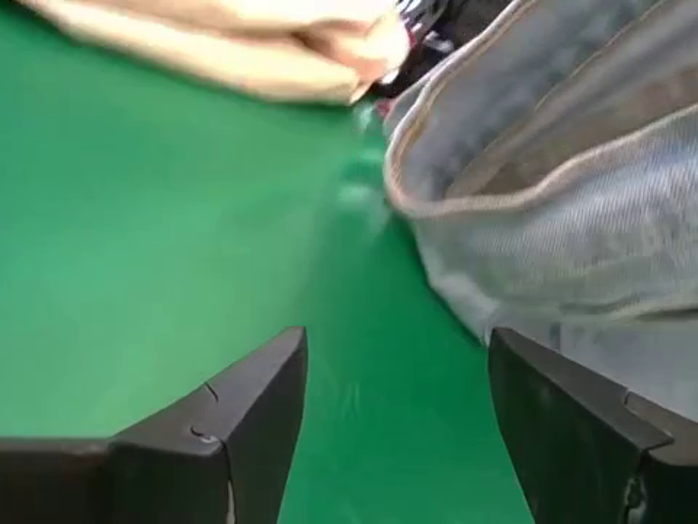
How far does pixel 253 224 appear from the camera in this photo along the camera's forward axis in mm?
323

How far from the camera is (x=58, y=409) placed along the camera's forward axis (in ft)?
0.61

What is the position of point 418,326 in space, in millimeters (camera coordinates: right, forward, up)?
(47, 323, -44)

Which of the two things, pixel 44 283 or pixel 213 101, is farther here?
pixel 213 101

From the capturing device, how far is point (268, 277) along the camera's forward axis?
0.961 feet

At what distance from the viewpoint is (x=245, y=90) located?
446 mm

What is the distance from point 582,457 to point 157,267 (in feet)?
0.79

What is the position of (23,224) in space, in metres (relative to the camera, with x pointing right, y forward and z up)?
(-0.170, 0.242, 0.019)

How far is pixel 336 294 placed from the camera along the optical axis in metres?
0.31

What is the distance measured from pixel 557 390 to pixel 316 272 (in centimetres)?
24.8

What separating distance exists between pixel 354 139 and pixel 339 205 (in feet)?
0.41

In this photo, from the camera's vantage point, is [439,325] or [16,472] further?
[439,325]

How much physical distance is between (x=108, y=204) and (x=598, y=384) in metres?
0.28

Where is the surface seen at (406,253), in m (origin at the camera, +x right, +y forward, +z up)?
(0.046, 0.378, 0.006)

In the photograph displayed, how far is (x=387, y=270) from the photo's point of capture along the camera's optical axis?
1.159 ft

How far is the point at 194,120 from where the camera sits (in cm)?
38.0

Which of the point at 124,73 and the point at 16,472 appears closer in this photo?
the point at 16,472

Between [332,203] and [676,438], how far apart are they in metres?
0.34

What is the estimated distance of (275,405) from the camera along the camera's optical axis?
7.7 centimetres

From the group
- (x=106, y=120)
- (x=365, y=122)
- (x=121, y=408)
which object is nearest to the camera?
(x=121, y=408)

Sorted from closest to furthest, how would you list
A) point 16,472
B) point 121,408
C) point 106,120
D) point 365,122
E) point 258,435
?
point 16,472 < point 258,435 < point 121,408 < point 106,120 < point 365,122

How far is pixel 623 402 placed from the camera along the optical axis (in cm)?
6.8

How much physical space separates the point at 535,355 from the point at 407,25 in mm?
569
